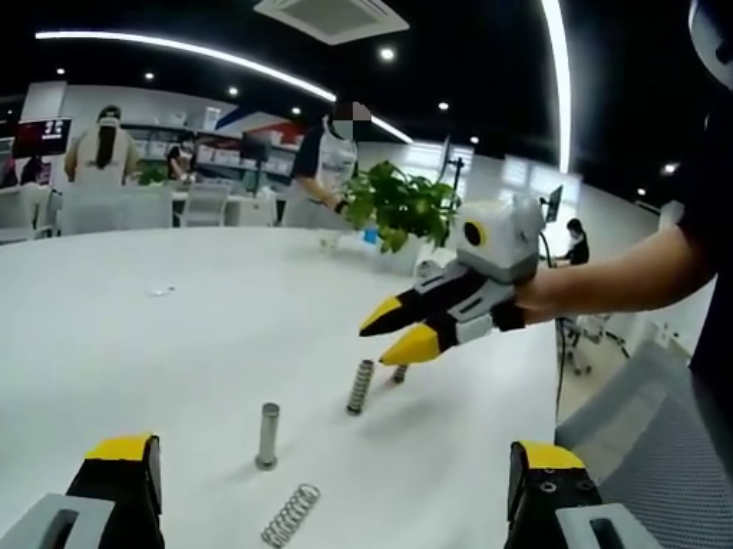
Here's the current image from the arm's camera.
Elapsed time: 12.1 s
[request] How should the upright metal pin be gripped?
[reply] Close the jaws gently around its shaft from both sides so it doesn't tip over.
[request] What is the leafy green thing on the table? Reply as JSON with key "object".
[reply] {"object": "potted plant"}
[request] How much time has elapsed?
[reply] 12.1 s
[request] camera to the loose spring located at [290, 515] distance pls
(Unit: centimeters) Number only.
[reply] 14.3
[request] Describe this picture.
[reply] A person holds a gripper with yellow-tipped fingers over springs and metal pins on a white table in an office, with other people in the background.
